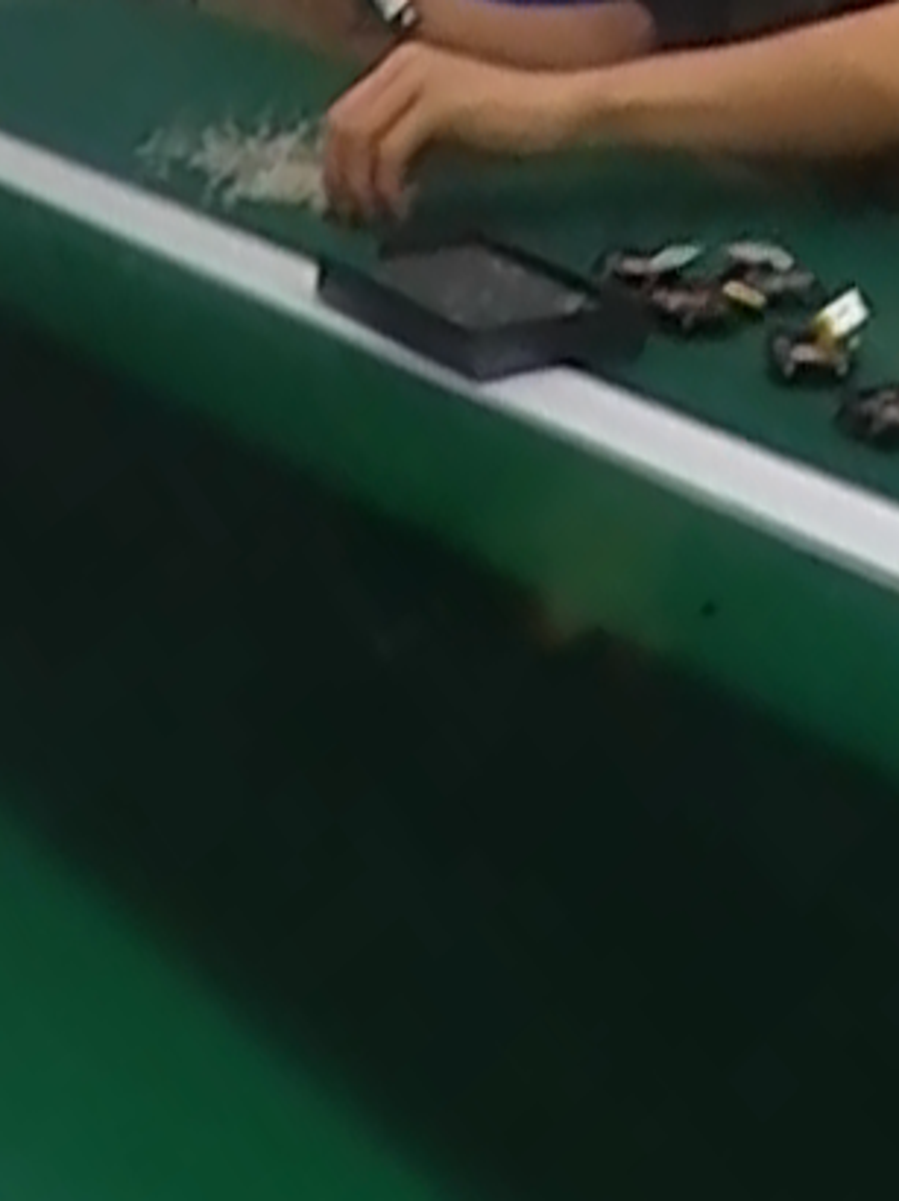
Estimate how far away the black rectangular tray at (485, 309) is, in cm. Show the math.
Endpoints: (318, 262), (652, 326)
True size ≈ 14.8 cm
Size in pixels = sqrt((652 - 318)^2 + (326 - 262)^2) = 340 px
Focal length ≈ 2110 px
Distance = focal length * true size / size in pixels = 2110 * 14.8 / 340 = 91.8 cm
